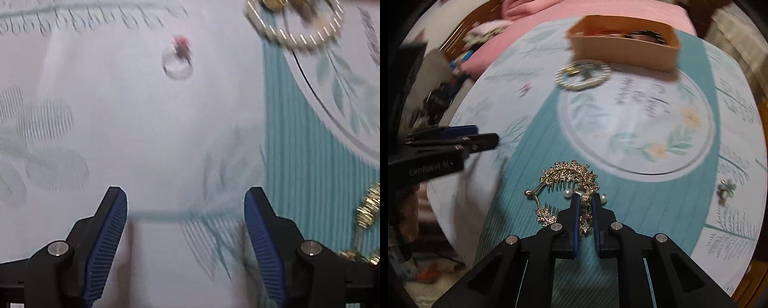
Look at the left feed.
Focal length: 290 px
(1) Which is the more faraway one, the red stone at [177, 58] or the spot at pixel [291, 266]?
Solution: red stone at [177, 58]
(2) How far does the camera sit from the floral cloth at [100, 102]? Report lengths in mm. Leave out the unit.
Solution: 158
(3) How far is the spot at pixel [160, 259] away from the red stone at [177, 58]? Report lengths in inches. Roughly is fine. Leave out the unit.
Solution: 5
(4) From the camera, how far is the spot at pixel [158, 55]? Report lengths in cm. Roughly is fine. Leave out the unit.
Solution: 16
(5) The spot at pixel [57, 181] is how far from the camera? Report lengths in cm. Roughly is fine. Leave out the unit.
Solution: 15
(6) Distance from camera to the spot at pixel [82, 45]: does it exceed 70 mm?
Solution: yes
